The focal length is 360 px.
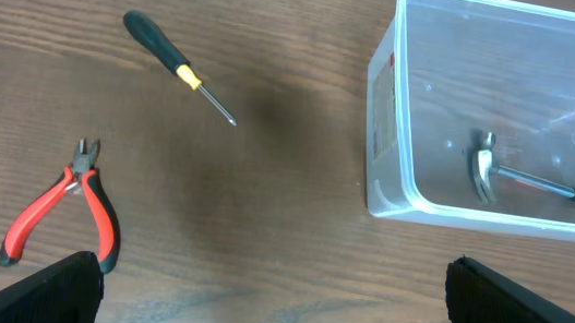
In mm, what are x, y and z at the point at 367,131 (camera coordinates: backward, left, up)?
(-338, -75, 29)

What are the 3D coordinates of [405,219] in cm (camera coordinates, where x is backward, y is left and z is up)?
(-31.3, -10.2, -5.0)

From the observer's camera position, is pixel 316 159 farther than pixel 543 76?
No

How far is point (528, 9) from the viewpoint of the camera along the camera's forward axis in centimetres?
29.2

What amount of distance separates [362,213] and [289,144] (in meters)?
0.090

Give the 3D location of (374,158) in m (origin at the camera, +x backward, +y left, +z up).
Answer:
(-0.304, -0.074, 0.003)

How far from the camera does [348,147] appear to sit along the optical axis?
0.336 m

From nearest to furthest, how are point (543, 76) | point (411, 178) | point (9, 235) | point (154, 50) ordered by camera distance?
point (411, 178) → point (9, 235) → point (154, 50) → point (543, 76)

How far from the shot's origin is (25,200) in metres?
0.274

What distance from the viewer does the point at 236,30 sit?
356mm

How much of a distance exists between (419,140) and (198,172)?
0.213 m

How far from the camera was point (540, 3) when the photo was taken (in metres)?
0.444

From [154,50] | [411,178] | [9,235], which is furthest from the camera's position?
[154,50]

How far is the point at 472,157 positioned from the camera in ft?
1.164

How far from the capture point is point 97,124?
302 mm

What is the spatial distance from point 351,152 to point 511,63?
0.197 meters

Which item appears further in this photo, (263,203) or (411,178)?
(263,203)

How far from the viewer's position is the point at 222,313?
275 mm

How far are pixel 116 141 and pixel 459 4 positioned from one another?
31.1 cm

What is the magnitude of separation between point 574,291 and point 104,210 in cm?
41.5

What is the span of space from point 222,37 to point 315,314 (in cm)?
26.9

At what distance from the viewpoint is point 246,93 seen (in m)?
0.335

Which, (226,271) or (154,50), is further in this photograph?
(154,50)
